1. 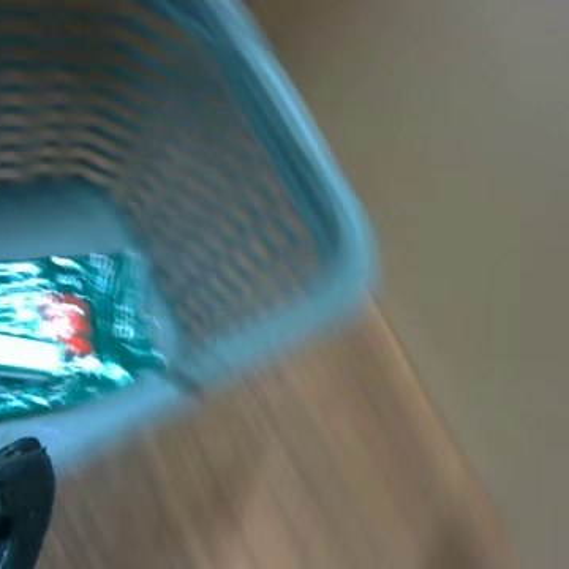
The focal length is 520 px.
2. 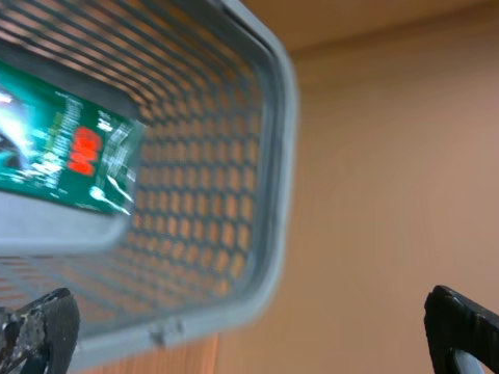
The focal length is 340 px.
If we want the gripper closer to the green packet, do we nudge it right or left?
Left.
